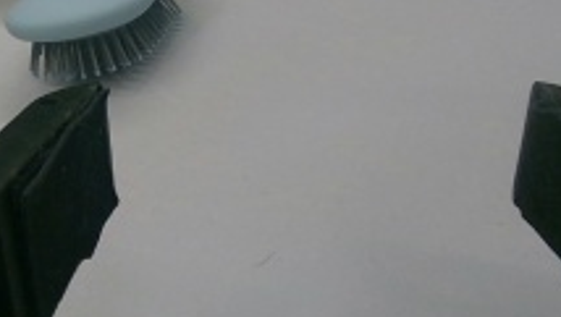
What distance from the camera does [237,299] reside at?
6.82 inches

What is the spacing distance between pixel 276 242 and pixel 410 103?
0.087 meters

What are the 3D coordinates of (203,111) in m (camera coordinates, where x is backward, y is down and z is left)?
(-0.249, -0.021, 0.034)

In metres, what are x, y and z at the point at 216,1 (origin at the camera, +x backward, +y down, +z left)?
(-0.335, -0.095, 0.039)

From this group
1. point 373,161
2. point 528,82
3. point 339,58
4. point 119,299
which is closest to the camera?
point 119,299

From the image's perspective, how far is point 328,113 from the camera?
0.774ft

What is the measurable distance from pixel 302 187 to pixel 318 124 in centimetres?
3.6

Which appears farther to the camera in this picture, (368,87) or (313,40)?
(313,40)

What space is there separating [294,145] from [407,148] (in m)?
0.043

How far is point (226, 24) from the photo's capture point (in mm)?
309

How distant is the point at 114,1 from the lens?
0.803 feet

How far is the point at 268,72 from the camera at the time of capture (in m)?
0.266

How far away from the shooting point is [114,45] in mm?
272

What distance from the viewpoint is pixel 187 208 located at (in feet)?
0.671

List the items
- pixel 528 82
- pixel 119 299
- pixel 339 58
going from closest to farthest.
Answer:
pixel 119 299 < pixel 528 82 < pixel 339 58

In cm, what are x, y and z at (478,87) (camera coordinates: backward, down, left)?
(-23.6, -3.0, -8.2)

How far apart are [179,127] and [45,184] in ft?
0.553

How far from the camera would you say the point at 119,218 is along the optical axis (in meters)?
0.205

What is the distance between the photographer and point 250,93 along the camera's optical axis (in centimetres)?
25.5

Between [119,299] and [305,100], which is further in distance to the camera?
[305,100]

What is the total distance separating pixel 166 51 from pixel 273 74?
0.220 feet

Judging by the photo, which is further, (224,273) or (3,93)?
(3,93)

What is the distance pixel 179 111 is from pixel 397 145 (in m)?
0.096
